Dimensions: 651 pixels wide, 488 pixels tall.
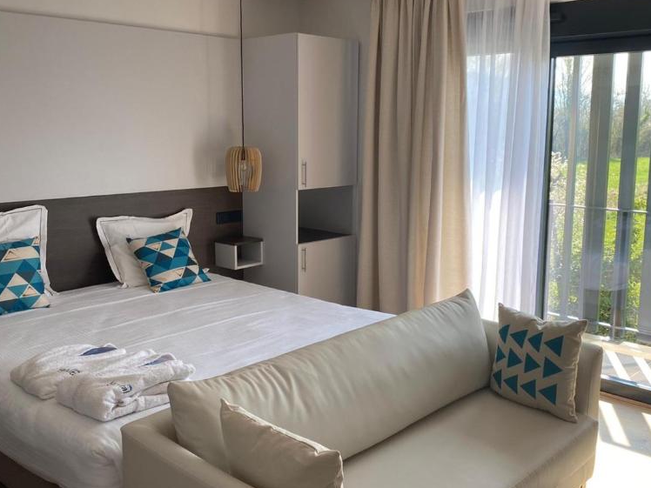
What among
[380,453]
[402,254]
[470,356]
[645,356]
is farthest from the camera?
[402,254]

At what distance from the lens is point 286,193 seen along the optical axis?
4.65 metres

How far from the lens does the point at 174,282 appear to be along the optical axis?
4.11 metres

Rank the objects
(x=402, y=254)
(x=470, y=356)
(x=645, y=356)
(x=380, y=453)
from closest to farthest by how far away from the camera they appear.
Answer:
1. (x=380, y=453)
2. (x=470, y=356)
3. (x=645, y=356)
4. (x=402, y=254)

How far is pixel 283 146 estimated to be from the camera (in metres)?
4.60

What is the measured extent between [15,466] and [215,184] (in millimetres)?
2545

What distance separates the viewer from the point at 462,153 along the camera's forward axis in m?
4.26

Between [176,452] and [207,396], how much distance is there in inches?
7.1

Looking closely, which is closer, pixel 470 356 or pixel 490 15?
pixel 470 356

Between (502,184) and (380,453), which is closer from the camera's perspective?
(380,453)

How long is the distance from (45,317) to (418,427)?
1.95m

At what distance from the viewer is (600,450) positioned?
3.41 meters

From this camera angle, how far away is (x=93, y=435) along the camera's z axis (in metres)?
2.22

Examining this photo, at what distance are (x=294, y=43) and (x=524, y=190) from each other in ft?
5.65

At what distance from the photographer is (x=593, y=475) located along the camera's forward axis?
10.4ft

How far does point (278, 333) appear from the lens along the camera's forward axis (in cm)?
327

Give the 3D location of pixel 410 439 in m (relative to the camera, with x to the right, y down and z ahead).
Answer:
(0.31, 0.71, 2.54)

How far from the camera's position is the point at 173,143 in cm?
447

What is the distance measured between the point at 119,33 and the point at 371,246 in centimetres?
212

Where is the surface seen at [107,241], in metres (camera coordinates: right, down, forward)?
(-1.32, -0.02, 4.14)

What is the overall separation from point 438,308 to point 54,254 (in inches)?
89.9

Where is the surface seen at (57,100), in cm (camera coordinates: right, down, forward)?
(-153, -82, 388)

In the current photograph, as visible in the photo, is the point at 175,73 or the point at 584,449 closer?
the point at 584,449
